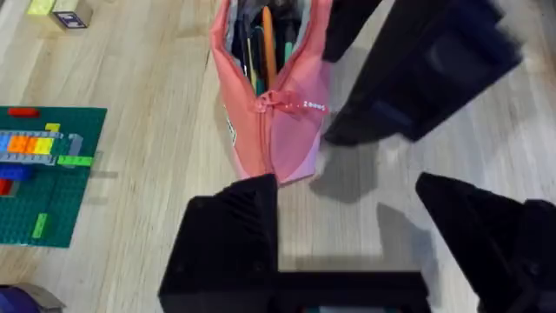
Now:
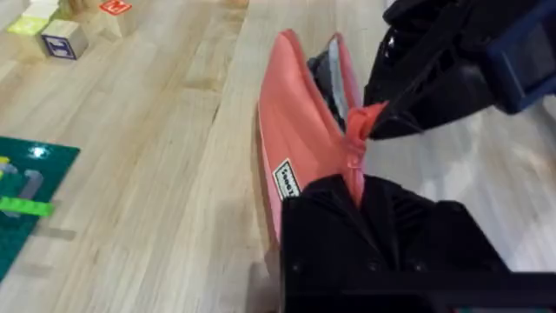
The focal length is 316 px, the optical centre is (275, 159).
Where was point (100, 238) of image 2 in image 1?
[134, 174]
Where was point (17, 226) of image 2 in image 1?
[78, 173]
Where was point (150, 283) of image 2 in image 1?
[174, 202]
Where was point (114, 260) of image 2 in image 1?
[146, 189]
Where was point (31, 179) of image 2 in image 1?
[73, 141]
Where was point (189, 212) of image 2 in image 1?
[195, 148]
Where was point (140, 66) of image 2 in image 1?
[138, 23]
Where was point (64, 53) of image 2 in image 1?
[76, 24]
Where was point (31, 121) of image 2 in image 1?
[67, 90]
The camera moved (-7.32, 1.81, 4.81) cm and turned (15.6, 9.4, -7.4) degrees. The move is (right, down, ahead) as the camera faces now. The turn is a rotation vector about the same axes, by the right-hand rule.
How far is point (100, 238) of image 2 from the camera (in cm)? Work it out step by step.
Same point in image 1: (134, 174)
Lens distortion: small
With the camera's turn undone = (134, 174) rotated by (-15.6, -9.4, 7.4) degrees = (51, 244)
Shift in x = 51 - 100 = -49 px
Pixels from centre = 51 - 275 = -224 px
Depth = (focal length * move right - pixels from centre * move ahead) / shift = (316 * (-7.32) - (-224) * 4.81) / (-49) = (-2313.12 - (-1077.44)) / (-49) = -1235.68 / (-49) = 25.2 cm
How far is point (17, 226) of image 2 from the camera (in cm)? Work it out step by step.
Same point in image 1: (78, 173)
Lens distortion: small
With the camera's turn undone = (78, 173) rotated by (-15.6, -9.4, 7.4) degrees = (-20, 236)
Shift in x = -20 - 17 = -37 px
Pixels from centre = -20 - 275 = -295 px
Depth = (focal length * move right - pixels from centre * move ahead) / shift = (316 * (-7.32) - (-295) * 4.81) / (-37) = (-2313.12 - (-1418.95)) / (-37) = -894.17 / (-37) = 24.2 cm
